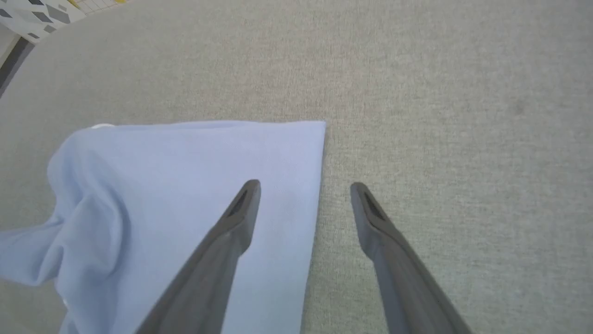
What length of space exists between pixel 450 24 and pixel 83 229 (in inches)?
12.50

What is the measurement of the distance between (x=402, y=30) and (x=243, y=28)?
158 millimetres

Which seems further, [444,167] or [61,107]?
[61,107]

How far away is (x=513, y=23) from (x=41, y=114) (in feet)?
1.81

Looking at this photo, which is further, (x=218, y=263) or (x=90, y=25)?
(x=90, y=25)

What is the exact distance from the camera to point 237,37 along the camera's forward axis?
238mm

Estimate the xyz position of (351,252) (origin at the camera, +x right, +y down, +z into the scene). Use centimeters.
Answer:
(3.5, 5.4, 14.5)

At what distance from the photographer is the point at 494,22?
6.73 inches

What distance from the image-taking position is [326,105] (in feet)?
0.59

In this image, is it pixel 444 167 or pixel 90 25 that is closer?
pixel 444 167

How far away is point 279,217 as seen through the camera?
160 millimetres

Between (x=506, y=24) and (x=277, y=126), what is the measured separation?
0.19 meters

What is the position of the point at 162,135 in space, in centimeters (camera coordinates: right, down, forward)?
(-10.9, -2.6, 18.6)

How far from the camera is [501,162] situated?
0.452 feet

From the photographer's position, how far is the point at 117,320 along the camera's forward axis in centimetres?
15.9

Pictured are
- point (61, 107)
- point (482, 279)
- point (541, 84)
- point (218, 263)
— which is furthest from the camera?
point (61, 107)

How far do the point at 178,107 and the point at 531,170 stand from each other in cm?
27.9

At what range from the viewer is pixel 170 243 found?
0.17 metres

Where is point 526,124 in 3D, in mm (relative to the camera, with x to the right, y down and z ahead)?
(146, -27, 141)

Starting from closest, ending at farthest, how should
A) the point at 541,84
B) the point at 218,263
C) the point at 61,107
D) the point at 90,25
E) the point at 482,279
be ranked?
the point at 218,263
the point at 482,279
the point at 541,84
the point at 61,107
the point at 90,25

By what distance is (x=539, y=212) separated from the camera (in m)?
0.13

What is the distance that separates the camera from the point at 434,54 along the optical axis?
171mm

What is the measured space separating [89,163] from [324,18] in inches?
9.35
